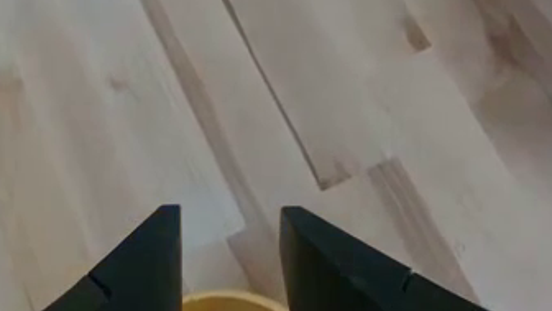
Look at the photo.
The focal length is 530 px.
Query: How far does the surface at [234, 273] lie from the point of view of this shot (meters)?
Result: Measured from the camera, the surface at [234, 273] is 0.291 meters away.
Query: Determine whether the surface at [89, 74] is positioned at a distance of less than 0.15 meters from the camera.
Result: No
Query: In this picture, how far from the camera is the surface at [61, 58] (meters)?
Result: From the viewpoint of this photo, the surface at [61, 58] is 0.313 meters away.
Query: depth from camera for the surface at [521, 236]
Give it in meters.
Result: From the lens, the surface at [521, 236] is about 0.287 meters away.
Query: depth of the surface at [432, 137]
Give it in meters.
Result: The range from the camera to the surface at [432, 137] is 0.295 meters.
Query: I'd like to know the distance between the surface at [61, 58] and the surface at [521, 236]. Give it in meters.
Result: From the surface at [61, 58] to the surface at [521, 236] it is 0.272 meters.
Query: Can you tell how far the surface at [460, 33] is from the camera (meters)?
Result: The camera sees the surface at [460, 33] at a depth of 0.302 meters.
